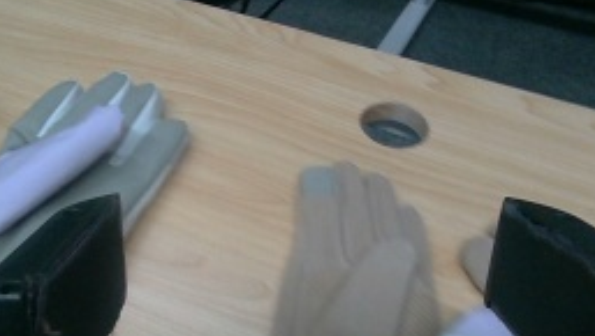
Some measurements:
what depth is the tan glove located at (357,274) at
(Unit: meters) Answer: It's roughly 0.262 m from the lens.
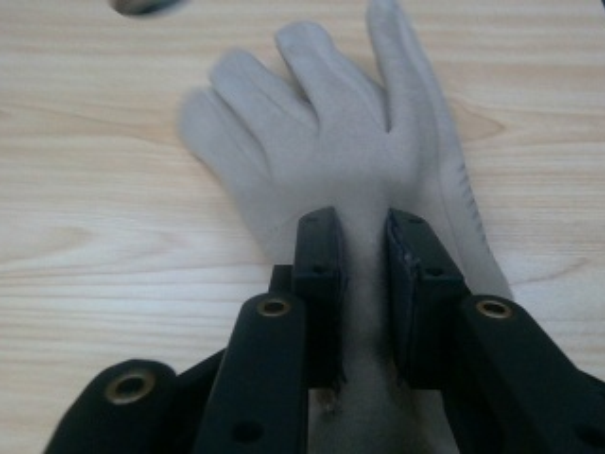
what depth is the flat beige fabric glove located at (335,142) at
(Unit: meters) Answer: It's roughly 0.154 m from the lens.
